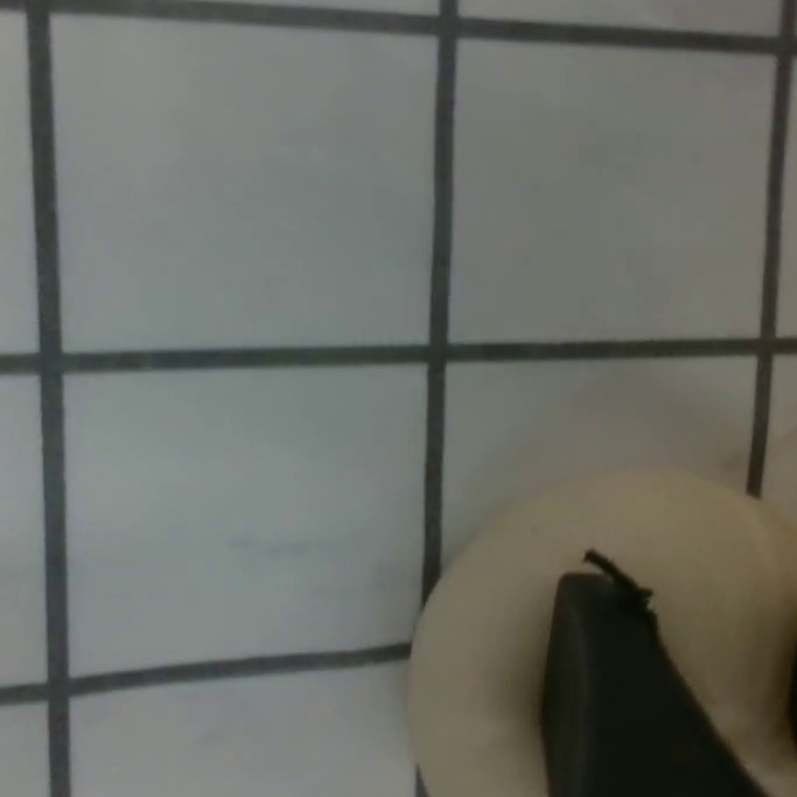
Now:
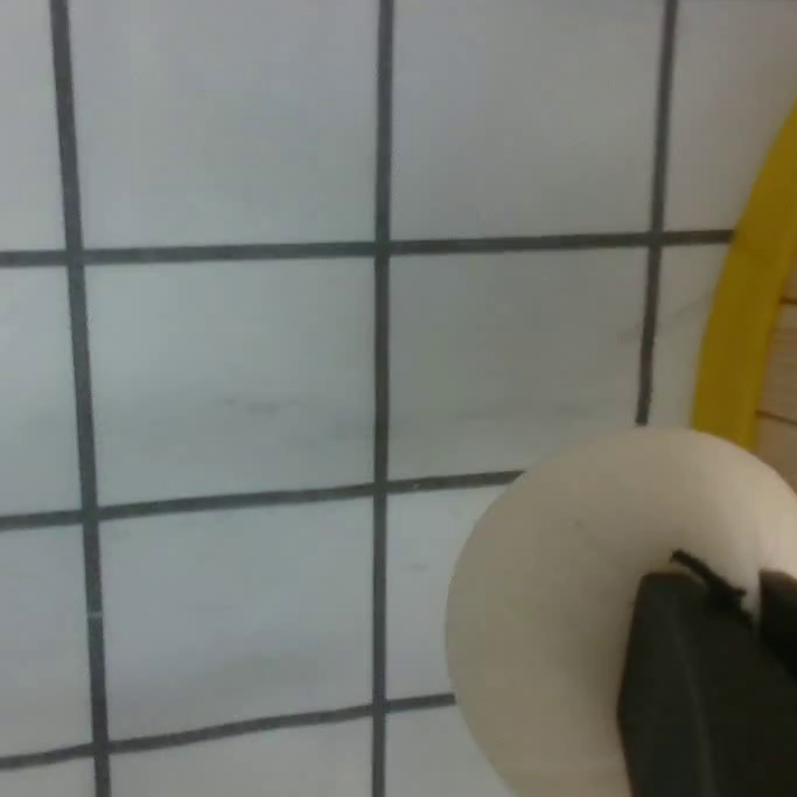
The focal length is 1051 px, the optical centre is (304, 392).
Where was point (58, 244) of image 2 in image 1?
[30, 346]
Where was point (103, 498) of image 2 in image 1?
[76, 668]
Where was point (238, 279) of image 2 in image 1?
[256, 392]
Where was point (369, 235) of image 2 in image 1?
[422, 338]
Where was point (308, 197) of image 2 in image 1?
[347, 292]
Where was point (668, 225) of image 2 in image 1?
[780, 330]
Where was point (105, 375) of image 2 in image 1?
[83, 512]
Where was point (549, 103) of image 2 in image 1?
[643, 181]
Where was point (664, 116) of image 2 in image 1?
[779, 200]
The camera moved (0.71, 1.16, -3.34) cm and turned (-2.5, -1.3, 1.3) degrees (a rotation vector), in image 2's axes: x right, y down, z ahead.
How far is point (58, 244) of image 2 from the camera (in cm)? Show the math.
In image 1: (30, 346)
Lens distortion: small
Without the rotation = (30, 346) rotated by (2.5, 1.3, -1.3) degrees = (53, 306)
Shift in y = 306 - 244 = 62 px
Pixels from centre = 306 - 392 = -86 px
Depth = (focal length · move down - pixels from centre · move ahead) / shift = (1051 · 1.16 - (-86) · (-3.34)) / 62 = (1219.16 - 287.24) / 62 = 931.92 / 62 = 15.0 cm
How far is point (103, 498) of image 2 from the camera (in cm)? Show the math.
In image 1: (76, 668)
Lens distortion: small
Without the rotation = (76, 668) rotated by (2.5, 1.3, -1.3) degrees = (109, 623)
Shift in y = 623 - 498 = 125 px
Pixels from centre = 623 - 392 = 231 px
Depth = (focal length · move down - pixels from centre · move ahead) / shift = (1051 · 1.16 - 231 · (-3.34)) / 125 = (1219.16 - (-771.54)) / 125 = 1990.7 / 125 = 15.9 cm
